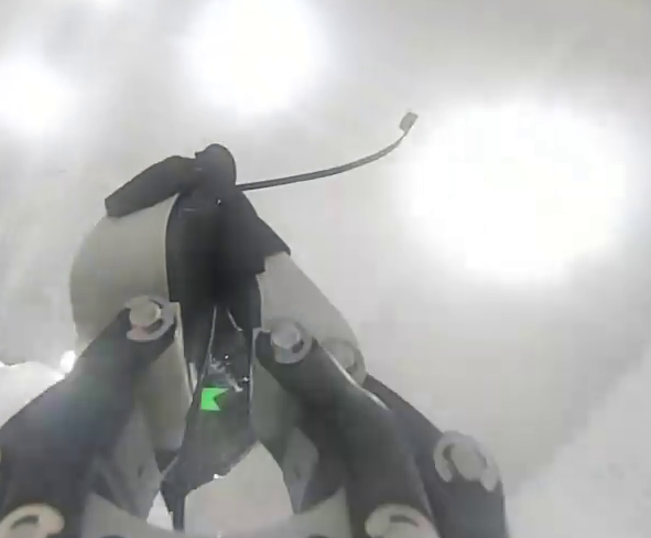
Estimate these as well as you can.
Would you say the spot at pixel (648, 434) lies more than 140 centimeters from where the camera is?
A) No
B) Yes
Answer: B
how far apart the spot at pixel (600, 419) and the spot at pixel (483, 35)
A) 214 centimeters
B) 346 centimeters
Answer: A
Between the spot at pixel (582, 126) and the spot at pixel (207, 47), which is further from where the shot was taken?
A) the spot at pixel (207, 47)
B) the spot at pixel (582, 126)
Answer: A
